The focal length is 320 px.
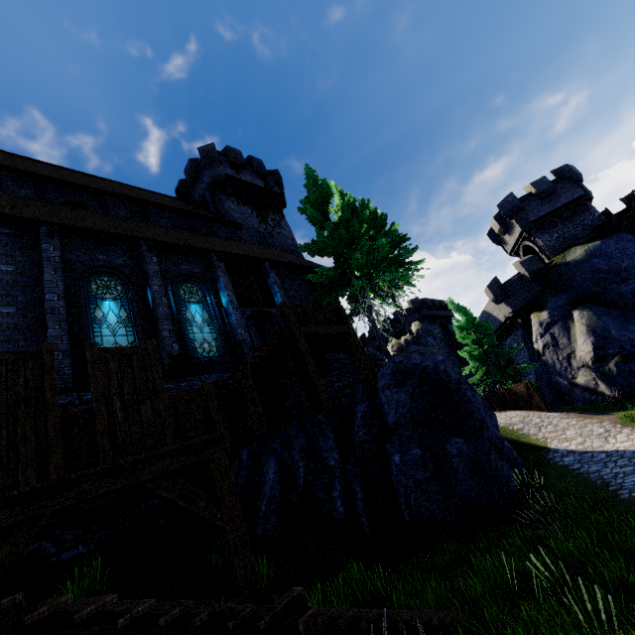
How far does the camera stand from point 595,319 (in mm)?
20766

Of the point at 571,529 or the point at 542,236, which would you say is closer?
the point at 571,529

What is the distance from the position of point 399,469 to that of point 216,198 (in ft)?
74.1

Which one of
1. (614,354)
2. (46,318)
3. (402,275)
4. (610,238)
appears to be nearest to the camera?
(46,318)

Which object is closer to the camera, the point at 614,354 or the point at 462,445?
the point at 462,445

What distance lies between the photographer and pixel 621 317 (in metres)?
20.0

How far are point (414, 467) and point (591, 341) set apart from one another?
17895 millimetres

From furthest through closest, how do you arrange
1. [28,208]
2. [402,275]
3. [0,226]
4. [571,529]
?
[402,275] → [28,208] → [0,226] → [571,529]

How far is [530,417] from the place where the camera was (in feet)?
61.3

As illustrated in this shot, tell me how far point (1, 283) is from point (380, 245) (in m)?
13.7

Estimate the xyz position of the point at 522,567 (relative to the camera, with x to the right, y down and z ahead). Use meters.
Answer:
(4.44, 5.41, 6.88)

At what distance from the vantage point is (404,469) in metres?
10.8

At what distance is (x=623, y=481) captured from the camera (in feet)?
30.2

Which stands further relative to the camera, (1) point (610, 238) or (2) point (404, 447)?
(1) point (610, 238)

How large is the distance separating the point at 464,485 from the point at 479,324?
20321 millimetres

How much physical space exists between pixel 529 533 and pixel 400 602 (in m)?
3.92

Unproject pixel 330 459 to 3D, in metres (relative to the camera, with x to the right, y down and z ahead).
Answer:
(0.44, 4.73, 10.54)

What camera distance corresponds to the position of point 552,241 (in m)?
27.1

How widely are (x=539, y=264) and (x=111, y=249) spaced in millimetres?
29789

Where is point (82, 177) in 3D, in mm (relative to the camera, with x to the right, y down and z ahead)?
(-14135, -8457, 19125)

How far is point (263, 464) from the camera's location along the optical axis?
896 centimetres

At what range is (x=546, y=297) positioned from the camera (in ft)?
83.3

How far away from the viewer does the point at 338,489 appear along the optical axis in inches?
402
